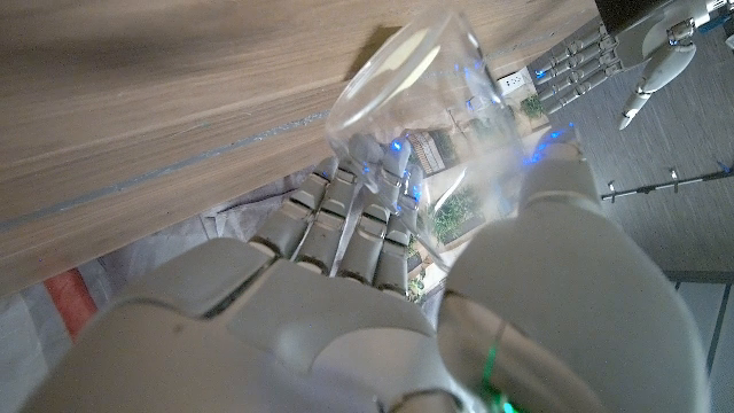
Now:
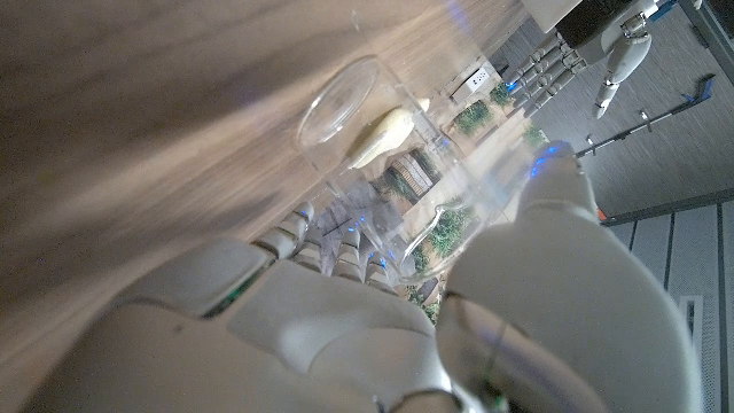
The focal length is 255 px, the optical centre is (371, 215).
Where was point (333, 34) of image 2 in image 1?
out of view
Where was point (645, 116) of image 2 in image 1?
[674, 175]
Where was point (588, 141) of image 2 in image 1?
[610, 187]
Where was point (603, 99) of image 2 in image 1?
[631, 108]
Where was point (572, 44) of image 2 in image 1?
[611, 26]
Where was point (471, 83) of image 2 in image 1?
[504, 83]
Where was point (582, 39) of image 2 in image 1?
[622, 21]
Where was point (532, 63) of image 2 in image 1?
[567, 55]
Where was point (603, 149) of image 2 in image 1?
[623, 199]
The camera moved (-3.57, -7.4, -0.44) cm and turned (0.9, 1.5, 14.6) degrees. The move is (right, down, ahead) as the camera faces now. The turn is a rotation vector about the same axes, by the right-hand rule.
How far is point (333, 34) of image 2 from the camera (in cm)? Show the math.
Match in image 1: out of view, so can't triangulate
Depth by eye: about 9.1 cm
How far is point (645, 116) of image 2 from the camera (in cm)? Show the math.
Match in image 1: (674, 175)
Lens distortion: small, but non-square pixels can throw off triangulation
Depth by eye: about 161.8 cm
